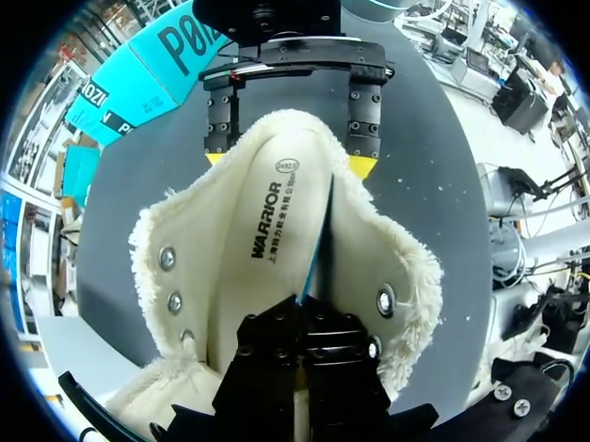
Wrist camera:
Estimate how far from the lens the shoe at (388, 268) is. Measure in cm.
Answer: Approx. 6.4 centimetres.
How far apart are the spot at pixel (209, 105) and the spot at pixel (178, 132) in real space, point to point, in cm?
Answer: Approx. 14.5 centimetres.
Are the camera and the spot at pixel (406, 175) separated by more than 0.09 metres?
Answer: Yes.
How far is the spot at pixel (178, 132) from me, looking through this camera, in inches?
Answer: Approx. 8.7 inches.
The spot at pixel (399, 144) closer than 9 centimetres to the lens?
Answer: No.
